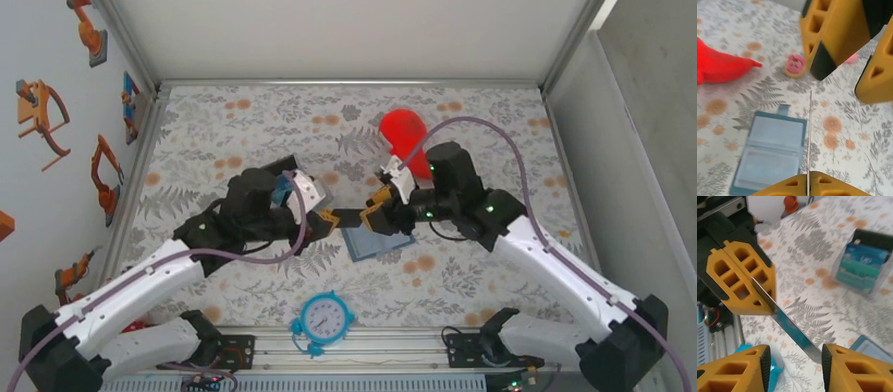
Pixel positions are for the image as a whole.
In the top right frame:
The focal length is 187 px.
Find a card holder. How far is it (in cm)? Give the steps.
Pixel: (771, 156)
Opposite edges: (745, 146), (800, 164)
Size in pixels = sqrt((800 - 745)^2 + (164 - 146)^2) = 58 px
True size: about 10.1 cm
Distance from the camera = focal length * true size / size in pixels = 187 * 10.1 / 58 = 32.6 cm
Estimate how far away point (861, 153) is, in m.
0.356
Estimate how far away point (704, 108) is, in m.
0.367
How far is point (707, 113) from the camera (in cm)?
36.1
